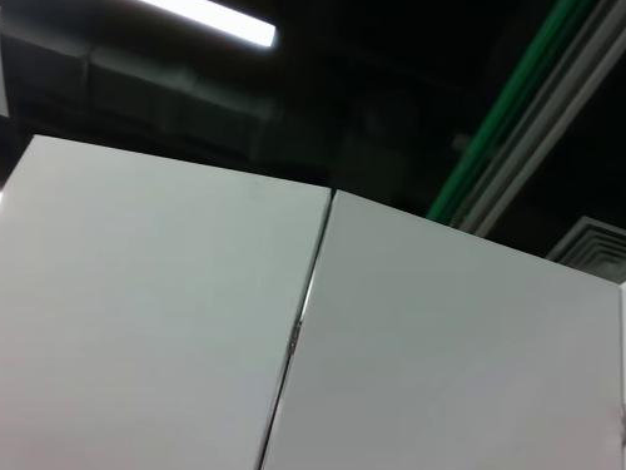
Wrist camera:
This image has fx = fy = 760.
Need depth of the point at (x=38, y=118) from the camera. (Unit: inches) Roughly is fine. Approximately 127 inches.
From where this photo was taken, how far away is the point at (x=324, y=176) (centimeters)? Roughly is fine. Approximately 330 centimeters.
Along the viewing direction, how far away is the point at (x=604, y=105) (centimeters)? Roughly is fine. Approximately 254 centimeters.
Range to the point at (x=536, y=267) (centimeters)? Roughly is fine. Approximately 97 centimeters.
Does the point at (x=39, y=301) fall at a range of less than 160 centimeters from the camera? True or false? True.
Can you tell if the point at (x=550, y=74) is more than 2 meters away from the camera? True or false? True.
